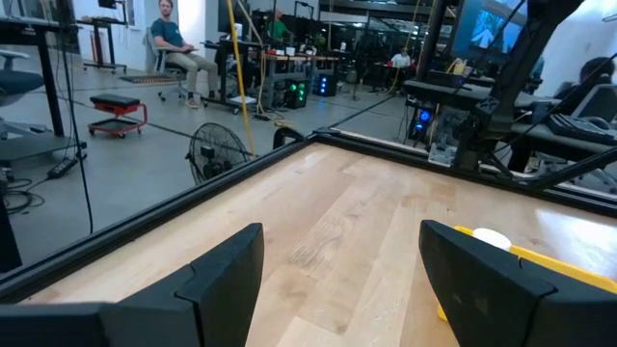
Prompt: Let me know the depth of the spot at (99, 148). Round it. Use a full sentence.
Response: The camera's distance to the spot at (99, 148) comes out to 250 cm.

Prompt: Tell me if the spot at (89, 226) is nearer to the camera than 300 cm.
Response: yes

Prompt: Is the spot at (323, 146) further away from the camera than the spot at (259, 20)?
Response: no

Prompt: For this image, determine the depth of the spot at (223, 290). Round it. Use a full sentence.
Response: From the lens, the spot at (223, 290) is about 7 cm away.

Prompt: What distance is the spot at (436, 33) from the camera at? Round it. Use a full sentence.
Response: The distance from the camera to the spot at (436, 33) is 122 cm.

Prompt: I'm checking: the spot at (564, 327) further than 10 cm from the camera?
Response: no

